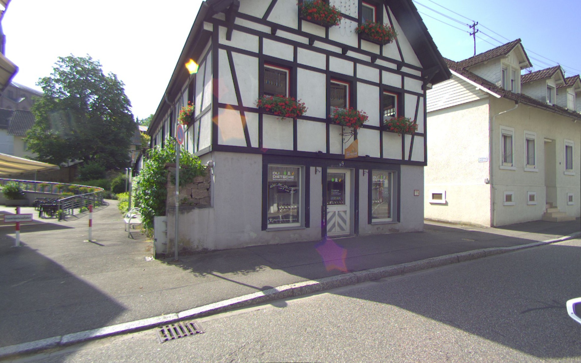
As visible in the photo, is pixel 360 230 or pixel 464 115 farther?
pixel 464 115

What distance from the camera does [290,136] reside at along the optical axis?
320 inches

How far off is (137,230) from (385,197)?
8.73m

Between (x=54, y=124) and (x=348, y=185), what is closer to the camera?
(x=348, y=185)

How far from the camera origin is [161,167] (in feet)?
23.3

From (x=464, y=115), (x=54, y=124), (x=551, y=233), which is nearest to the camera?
(x=551, y=233)

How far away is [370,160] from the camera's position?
9.59 meters

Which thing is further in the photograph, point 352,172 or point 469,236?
point 469,236

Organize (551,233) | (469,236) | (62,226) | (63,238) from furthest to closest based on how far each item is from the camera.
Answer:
(62,226), (551,233), (469,236), (63,238)

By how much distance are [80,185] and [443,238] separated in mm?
28892

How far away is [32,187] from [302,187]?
35789mm

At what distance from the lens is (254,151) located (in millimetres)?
7566

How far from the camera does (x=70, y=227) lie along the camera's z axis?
36.5ft

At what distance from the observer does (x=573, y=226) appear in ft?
39.9

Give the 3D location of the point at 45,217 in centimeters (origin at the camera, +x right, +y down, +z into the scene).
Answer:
(-1363, 176, 1644)

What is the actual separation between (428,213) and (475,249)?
24.3 feet

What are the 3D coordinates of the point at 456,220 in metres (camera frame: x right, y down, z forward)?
(7.41, 1.60, 13.50)

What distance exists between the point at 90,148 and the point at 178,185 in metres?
35.3

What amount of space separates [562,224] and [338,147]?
11136mm

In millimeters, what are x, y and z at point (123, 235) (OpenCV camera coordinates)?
(-5392, 1573, 9461)

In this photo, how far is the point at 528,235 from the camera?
404 inches

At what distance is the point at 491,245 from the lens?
8.22 metres

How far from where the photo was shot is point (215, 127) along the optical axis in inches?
276
